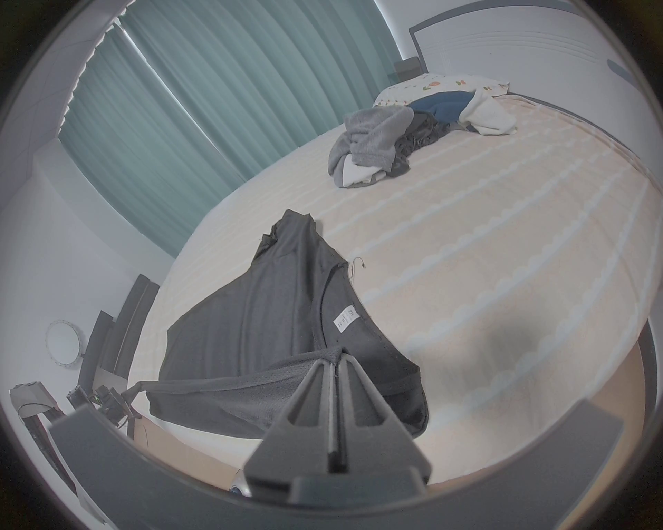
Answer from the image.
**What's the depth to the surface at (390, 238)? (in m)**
0.258 m from the camera.

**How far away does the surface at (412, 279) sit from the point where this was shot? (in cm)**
Roughly 20.6 cm from the viewpoint.

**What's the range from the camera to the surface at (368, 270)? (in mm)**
Its depth is about 246 mm.

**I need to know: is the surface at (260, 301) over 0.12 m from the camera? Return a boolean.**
True

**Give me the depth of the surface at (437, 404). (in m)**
About 0.120 m.

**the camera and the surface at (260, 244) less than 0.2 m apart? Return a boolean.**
False

